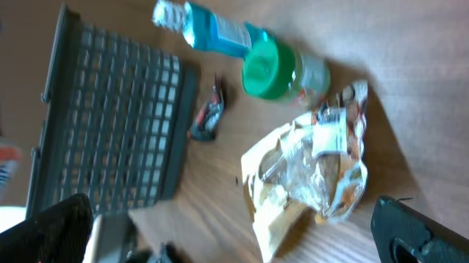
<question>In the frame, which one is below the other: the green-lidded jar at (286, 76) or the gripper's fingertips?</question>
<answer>The gripper's fingertips appear below the green-lidded jar at (286, 76) in the frame.</answer>
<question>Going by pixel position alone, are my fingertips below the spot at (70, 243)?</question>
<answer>No.</answer>
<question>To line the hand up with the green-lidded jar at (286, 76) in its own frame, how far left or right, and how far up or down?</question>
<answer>Move the gripper 53 millimeters to the right and 29 millimeters down.</answer>
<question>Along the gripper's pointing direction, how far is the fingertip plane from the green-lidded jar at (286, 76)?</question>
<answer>Looks like 208 millimeters.</answer>
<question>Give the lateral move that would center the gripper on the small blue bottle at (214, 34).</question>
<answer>Looks like 26 millimeters to the left.</answer>
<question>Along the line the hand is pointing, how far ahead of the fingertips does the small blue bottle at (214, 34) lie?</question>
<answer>Approximately 311 millimeters.</answer>
